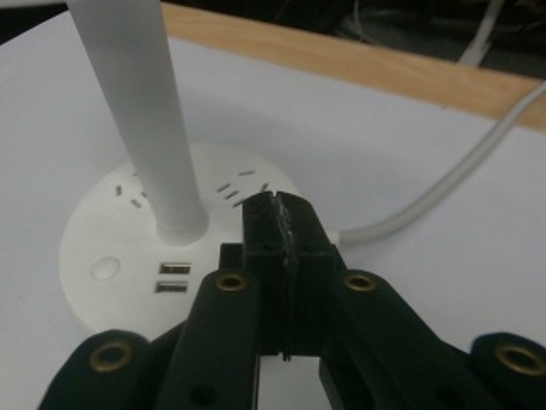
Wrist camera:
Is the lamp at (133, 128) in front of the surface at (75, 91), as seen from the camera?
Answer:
Yes
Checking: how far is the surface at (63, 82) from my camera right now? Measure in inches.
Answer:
11.5 inches
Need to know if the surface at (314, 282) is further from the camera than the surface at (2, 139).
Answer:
No
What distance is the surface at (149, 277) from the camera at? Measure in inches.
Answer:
5.8 inches
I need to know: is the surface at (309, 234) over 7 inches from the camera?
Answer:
No
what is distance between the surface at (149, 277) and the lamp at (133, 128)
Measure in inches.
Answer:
2.6 inches
